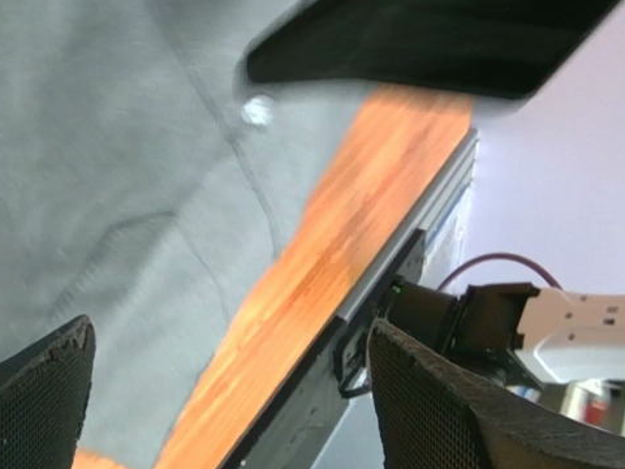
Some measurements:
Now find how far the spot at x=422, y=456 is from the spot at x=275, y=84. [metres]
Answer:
Straight line: 0.100 m.
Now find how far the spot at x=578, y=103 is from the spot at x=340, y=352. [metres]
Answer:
Straight line: 0.415 m.
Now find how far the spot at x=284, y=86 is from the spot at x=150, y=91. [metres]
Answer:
Straight line: 0.088 m.
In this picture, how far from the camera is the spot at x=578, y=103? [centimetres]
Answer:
That's 68.2 cm.
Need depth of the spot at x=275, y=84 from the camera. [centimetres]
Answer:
Depth: 15.4 cm.
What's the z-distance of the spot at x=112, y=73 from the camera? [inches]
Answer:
Around 7.9 in.
